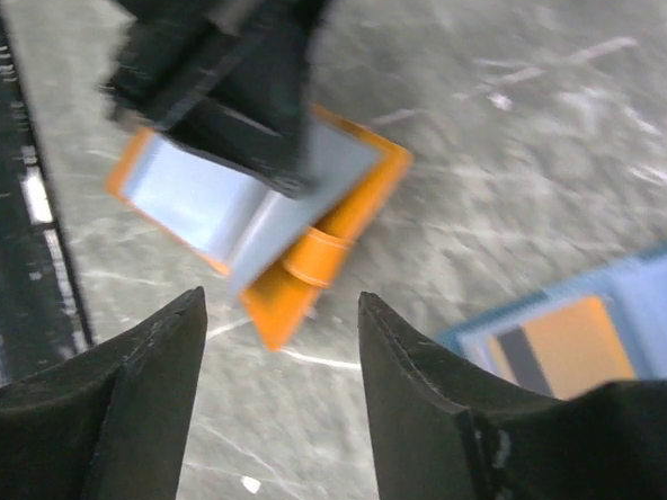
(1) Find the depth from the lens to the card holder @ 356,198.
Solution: Estimated at 20.5 cm.
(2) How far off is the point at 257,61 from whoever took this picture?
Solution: That's 17.1 cm.
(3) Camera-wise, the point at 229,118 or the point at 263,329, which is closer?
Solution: Going with the point at 229,118.
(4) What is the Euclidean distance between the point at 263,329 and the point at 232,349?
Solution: Best guess: 6.2 cm.
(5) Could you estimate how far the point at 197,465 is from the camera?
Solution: The point at 197,465 sits about 28.1 cm away.
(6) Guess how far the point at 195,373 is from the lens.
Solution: Around 12.9 cm.
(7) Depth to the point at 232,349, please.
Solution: 27.2 cm or so.
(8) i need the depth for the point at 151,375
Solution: Depth: 9.1 cm.
